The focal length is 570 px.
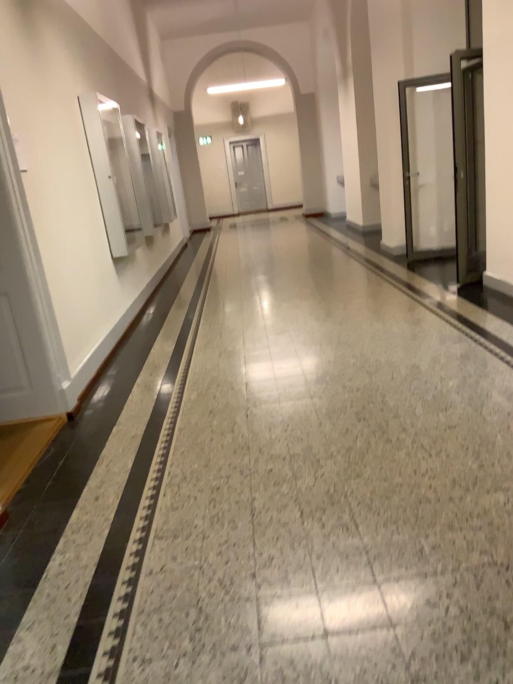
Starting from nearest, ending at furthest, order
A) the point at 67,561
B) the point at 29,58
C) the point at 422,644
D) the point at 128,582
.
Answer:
the point at 422,644
the point at 128,582
the point at 67,561
the point at 29,58

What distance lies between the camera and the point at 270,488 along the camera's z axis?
8.29 ft

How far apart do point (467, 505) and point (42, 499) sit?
188cm

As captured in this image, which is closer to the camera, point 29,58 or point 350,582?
point 350,582

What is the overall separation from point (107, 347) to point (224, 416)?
5.48ft

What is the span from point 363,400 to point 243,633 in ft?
5.83

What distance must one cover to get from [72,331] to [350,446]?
7.71 ft

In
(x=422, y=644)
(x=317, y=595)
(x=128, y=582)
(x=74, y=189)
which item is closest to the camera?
(x=422, y=644)

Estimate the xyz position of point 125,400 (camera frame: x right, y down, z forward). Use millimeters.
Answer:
(-877, 404, 3791)

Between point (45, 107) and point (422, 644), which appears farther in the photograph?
point (45, 107)

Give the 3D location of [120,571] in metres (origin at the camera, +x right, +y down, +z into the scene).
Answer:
(-0.51, 0.86, 2.11)

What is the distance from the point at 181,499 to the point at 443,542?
112 cm

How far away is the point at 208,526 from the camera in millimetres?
2312

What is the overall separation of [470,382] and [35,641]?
8.57 feet

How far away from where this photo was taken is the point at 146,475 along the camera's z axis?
2.79 meters

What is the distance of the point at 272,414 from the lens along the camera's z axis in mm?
3301

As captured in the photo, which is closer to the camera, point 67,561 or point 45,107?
point 67,561

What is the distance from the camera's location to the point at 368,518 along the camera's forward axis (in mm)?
2230

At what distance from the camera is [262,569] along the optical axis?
79.6 inches

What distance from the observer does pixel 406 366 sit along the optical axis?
12.3 feet

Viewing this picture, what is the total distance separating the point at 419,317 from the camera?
4.70 m

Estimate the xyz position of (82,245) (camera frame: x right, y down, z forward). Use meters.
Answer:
(-1.43, -0.77, 4.68)

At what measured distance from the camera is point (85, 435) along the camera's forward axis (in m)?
3.33
